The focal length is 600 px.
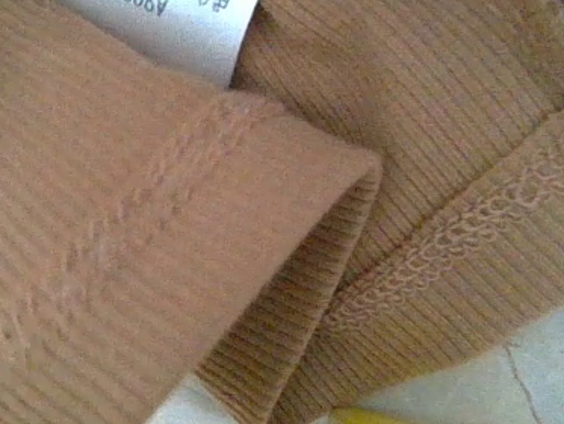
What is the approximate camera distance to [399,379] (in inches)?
3.32

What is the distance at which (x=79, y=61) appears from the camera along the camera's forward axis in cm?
7.4

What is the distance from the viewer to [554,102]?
0.225 ft

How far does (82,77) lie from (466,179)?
0.160ft

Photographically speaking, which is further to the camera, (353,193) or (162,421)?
(162,421)

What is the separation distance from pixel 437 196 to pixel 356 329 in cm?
2.2

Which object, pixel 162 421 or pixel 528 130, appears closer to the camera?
pixel 528 130

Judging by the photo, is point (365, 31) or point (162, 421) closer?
point (365, 31)

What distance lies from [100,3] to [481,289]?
6.4cm

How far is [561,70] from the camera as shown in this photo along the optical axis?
67 mm

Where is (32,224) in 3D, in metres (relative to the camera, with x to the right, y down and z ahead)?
(-0.027, 0.001, 0.061)

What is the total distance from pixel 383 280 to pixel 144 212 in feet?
0.110

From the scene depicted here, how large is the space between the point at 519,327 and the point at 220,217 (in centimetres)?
4.1

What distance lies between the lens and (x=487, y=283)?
7.7cm

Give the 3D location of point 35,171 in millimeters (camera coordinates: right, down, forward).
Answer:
(-28, -5, 65)

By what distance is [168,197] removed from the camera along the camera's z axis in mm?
65

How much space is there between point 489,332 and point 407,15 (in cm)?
4.1

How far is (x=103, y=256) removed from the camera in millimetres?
61

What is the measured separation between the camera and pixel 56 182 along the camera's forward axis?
0.211 feet

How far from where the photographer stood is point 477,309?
7.9cm

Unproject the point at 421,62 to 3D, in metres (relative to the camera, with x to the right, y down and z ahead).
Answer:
(0.016, -0.017, 0.071)
